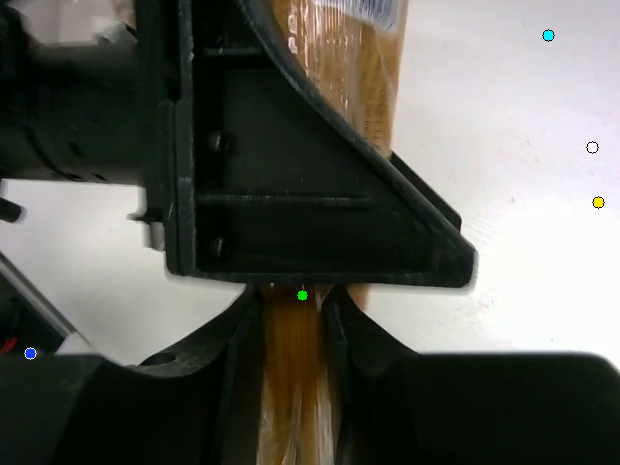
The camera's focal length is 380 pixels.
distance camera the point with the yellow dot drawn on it around 317 millimetres
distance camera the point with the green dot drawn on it around 120 millimetres
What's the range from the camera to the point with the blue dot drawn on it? around 451 millimetres
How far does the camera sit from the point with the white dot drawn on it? around 333 millimetres
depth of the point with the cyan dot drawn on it around 381 millimetres
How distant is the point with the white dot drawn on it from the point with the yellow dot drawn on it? around 53 millimetres
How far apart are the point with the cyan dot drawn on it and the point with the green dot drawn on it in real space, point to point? around 418 millimetres
